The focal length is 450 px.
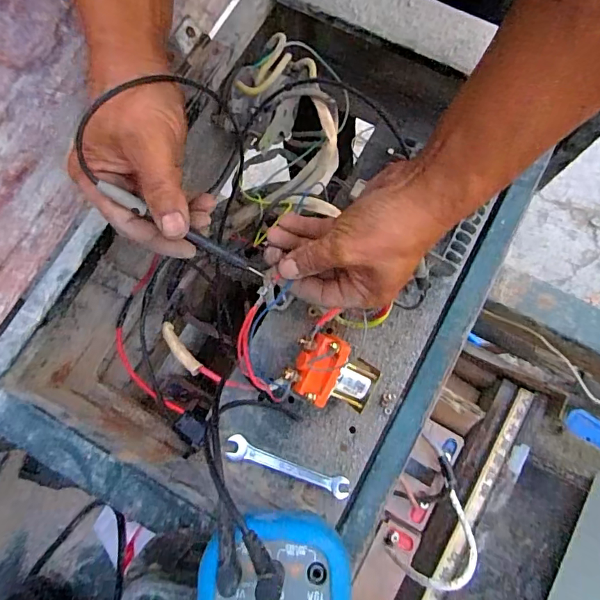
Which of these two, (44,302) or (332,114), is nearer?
(44,302)

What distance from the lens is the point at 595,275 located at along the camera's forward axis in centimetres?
106.5

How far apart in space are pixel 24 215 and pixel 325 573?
302mm

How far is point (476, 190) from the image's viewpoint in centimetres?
26.3

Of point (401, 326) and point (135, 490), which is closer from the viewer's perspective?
point (135, 490)

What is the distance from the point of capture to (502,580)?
0.712m

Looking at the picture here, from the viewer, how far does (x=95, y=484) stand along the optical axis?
1.018 ft

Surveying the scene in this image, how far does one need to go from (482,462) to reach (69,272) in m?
0.488

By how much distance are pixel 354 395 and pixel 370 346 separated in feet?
0.216

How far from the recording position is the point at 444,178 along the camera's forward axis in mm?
270

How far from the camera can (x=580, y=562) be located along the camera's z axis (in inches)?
25.91

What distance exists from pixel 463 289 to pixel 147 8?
0.287 meters

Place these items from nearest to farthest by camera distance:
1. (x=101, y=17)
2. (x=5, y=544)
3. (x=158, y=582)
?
(x=158, y=582)
(x=101, y=17)
(x=5, y=544)

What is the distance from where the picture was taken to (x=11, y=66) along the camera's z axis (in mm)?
293

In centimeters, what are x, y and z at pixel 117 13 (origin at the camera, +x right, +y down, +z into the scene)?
(-11.3, -17.8, 27.1)

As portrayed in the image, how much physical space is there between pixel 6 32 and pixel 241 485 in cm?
39.8

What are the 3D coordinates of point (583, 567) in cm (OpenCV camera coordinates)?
(40.3, 37.8, 65.3)

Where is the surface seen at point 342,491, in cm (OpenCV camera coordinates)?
(3.9, 17.6, 42.3)

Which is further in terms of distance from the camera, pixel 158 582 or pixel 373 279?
pixel 373 279

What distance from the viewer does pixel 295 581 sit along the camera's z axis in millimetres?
205

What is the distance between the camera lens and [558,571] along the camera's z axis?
672 millimetres

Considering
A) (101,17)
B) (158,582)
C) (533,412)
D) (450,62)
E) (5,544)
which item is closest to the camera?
(158,582)

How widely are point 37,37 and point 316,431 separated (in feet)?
1.273
